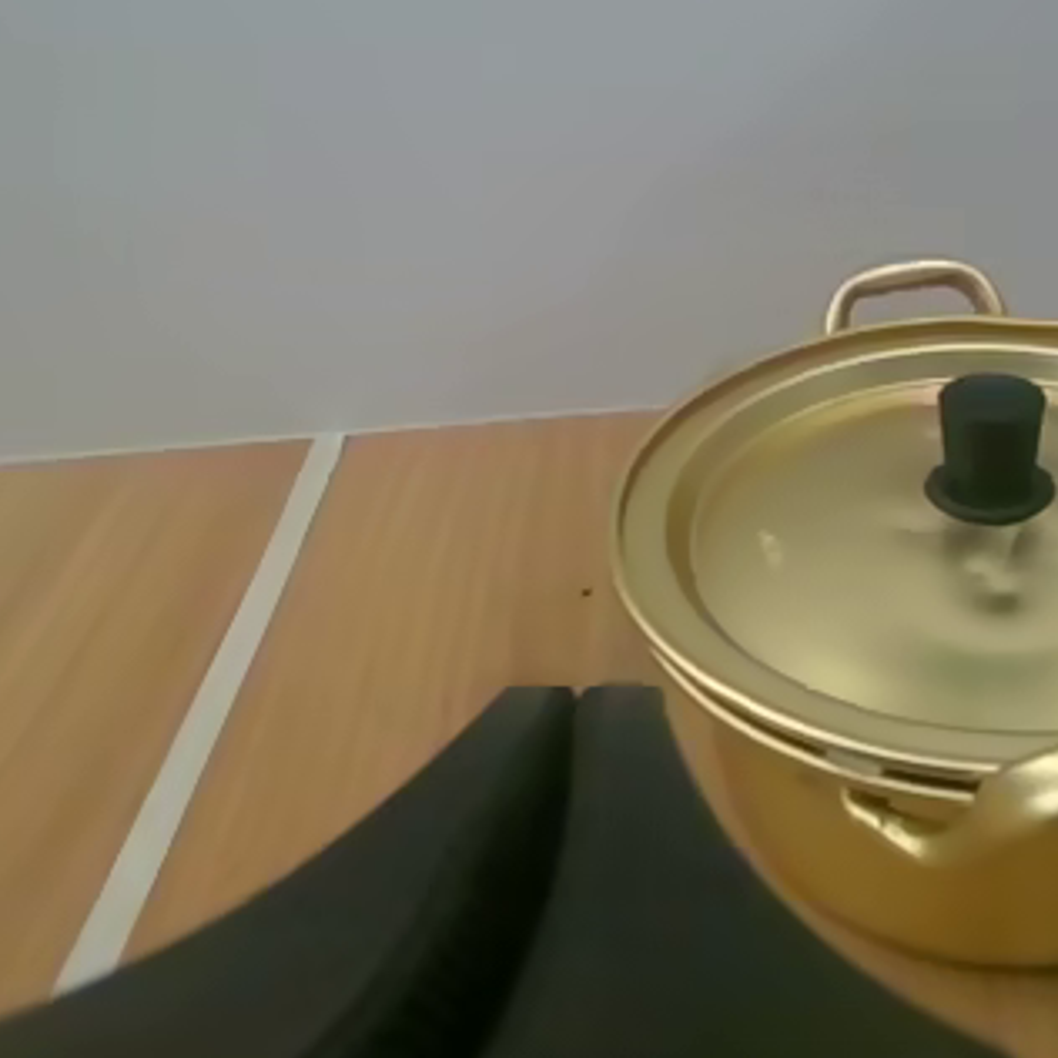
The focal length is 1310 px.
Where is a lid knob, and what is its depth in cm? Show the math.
Location: (989, 483)
Edges: (989, 373), (989, 523)
Apparent size = 523 - 373 = 150 px
Actual size: about 3.2 cm
Depth = focal length * actual size / apparent size = 1310 * 3.2 / 150 = 27.9 cm
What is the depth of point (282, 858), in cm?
30.9
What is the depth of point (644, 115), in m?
0.45
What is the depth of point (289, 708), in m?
0.36
